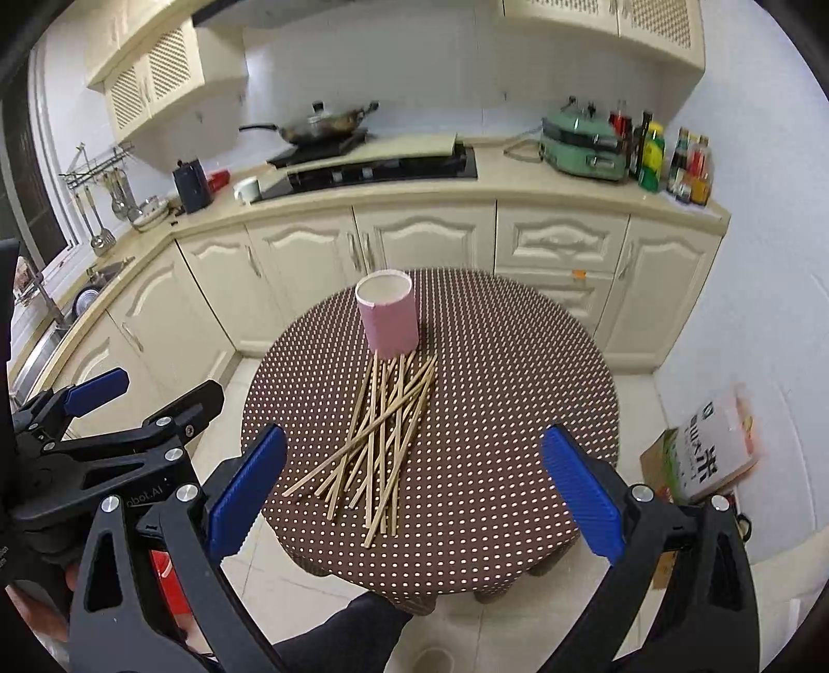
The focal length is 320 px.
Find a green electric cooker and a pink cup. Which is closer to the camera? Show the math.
Green electric cooker: pixel (580, 143), depth ≈ 70.6 cm
Pink cup: pixel (392, 305), depth ≈ 41.0 cm
Depths: 41.0 < 70.6
Closer to the camera: pink cup
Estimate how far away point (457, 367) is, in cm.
45.8
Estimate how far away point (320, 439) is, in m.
0.394
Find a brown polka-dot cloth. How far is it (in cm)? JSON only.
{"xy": [482, 510], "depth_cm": 30.7}
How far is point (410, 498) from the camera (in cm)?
32.8
